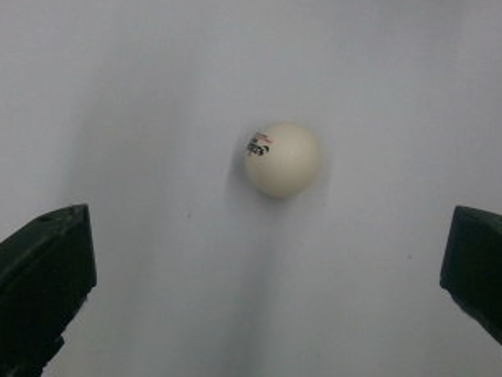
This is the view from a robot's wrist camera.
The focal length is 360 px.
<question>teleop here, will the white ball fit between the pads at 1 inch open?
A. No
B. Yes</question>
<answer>A</answer>
